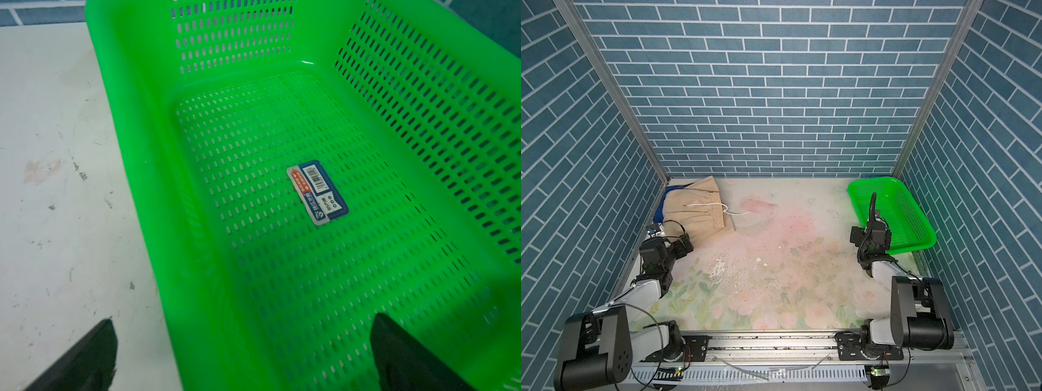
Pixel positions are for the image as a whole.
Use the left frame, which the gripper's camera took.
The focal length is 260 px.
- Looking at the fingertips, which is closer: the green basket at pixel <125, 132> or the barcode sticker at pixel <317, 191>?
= green basket
